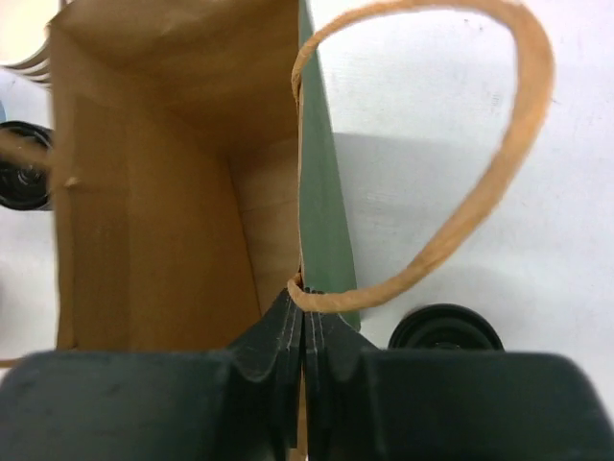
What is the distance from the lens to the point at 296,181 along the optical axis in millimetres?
409

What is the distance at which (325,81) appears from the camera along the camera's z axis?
0.41 m

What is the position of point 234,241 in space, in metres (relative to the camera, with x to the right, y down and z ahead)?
(-0.071, 0.012, 0.379)

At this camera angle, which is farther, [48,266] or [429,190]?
[48,266]

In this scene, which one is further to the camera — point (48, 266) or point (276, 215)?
point (48, 266)

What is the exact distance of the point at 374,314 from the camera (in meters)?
0.39

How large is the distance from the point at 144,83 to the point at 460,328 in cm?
28.3

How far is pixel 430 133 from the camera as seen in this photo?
392mm

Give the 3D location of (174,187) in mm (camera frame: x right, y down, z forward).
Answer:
(-95, -30, 272)

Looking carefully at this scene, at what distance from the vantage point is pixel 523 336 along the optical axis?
0.37 m

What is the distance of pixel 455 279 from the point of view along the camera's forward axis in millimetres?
383

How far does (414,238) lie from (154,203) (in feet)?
0.85

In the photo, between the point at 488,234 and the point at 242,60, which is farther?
the point at 488,234

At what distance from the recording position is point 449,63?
391mm

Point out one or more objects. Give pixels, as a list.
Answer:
- twine handle (499,192)

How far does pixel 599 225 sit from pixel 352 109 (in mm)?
270

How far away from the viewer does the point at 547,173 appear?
0.37 metres

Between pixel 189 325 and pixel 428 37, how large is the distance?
1.202 ft
